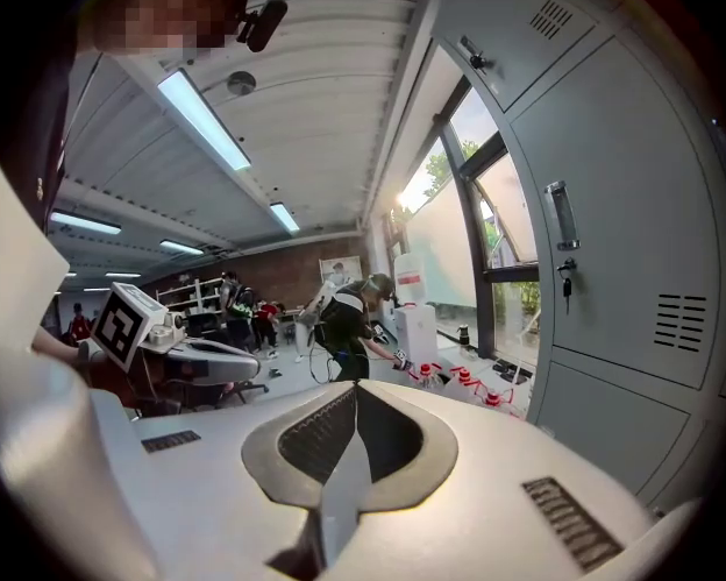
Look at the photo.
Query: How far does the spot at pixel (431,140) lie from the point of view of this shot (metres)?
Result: 1.478 metres.
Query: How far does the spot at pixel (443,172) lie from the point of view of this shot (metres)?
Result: 1.478 metres.
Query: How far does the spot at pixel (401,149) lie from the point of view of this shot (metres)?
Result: 1.725 metres.
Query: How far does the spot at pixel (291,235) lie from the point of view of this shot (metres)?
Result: 3.826 metres.
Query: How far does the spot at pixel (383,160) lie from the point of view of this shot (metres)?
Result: 1.986 metres.
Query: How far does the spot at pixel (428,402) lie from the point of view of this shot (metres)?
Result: 0.073 metres.
